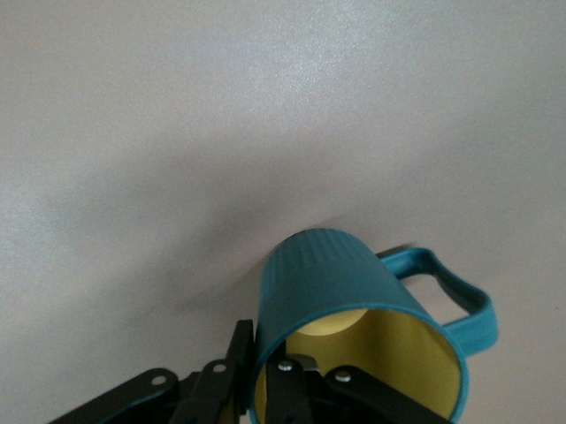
Q: From where this photo was taken, how far away is point <378, 57>? Tell me briefly.
A: 6.9in.
Q: Report the point-to-point distance between point <514, 51> and point <500, 242>. Tell me briefly.
A: Straight line: 4.2in.
Q: Find the depth of point <450, 394>. Tell me briefly.
A: Roughly 5.4in.
Q: From where this photo was taken, how far away is point <500, 242>? Tell me briefly.
A: Estimated at 8.1in.
Q: Let me know the depth of point <156, 70>. Answer in a sentence.
A: Its depth is about 6.8in.
